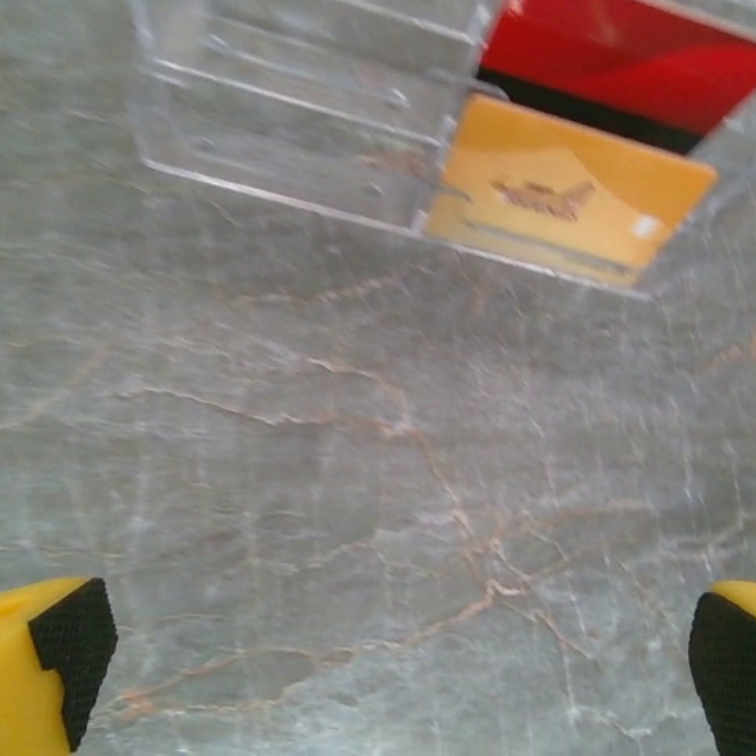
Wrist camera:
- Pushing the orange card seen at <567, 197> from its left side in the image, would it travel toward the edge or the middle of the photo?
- The edge.
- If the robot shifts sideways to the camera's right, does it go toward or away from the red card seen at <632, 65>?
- Toward.
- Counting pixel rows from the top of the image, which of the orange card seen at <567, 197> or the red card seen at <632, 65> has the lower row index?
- The red card.
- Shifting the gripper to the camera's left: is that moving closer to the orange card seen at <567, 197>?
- No.
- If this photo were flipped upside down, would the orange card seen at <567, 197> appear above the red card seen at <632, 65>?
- Yes.
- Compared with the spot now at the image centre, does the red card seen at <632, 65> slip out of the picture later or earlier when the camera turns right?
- Later.
